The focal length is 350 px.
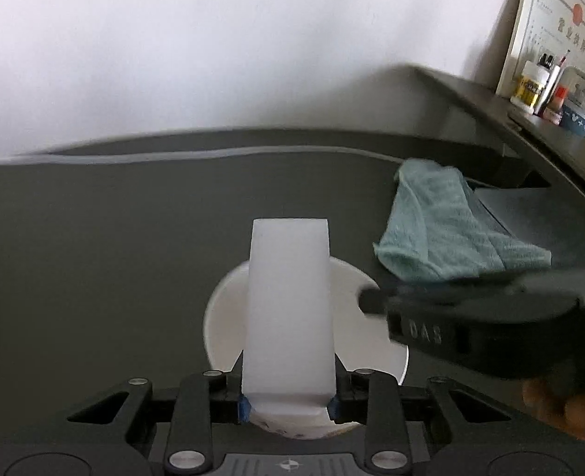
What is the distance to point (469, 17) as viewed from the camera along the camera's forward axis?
426 millimetres

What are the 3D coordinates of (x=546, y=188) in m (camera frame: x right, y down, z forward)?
(0.464, -0.102, 0.505)

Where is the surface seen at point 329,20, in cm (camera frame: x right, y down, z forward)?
(4.8, -29.2, 39.3)

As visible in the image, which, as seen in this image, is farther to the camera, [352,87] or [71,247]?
[352,87]

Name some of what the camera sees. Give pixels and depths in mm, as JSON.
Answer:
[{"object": "white sponge", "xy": [289, 307], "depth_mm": 107}]

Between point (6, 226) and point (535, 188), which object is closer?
point (6, 226)

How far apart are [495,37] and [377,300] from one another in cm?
57.1

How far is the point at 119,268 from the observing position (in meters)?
0.251

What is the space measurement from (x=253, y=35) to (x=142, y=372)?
0.394m

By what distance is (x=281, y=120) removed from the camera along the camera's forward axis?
1.570 ft

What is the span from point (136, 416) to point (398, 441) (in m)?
0.060

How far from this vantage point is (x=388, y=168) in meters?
0.451

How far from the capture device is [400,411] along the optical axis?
7.3 cm

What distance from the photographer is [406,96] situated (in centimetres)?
50.9

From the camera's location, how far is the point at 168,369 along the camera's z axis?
0.656ft

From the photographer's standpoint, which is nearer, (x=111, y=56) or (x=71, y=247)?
(x=71, y=247)

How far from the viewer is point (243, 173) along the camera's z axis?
14.90 inches

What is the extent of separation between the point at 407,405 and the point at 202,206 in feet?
0.914
